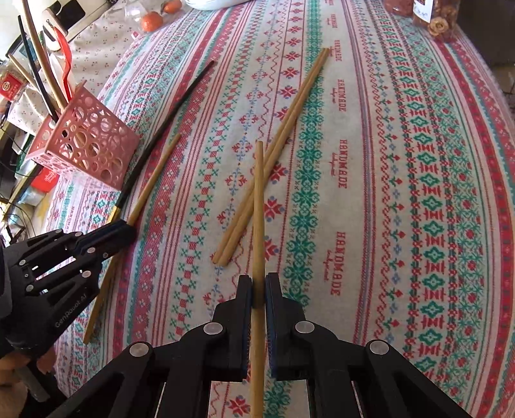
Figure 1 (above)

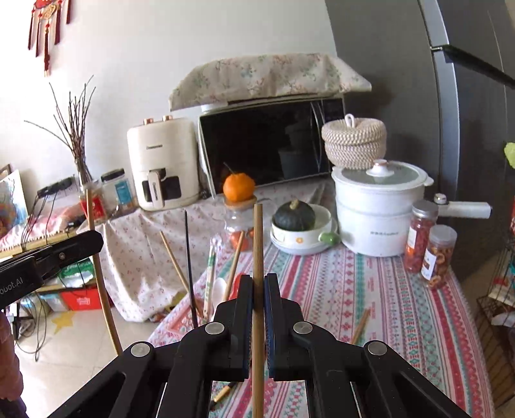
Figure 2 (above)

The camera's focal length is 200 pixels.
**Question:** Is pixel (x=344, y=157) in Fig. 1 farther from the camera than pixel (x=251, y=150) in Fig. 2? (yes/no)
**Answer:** No

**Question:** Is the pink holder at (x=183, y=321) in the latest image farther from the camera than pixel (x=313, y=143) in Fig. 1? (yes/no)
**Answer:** Yes

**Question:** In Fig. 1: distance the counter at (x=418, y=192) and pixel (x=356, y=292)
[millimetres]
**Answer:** 82 millimetres

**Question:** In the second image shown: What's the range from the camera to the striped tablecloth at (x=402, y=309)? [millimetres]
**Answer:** 358 millimetres

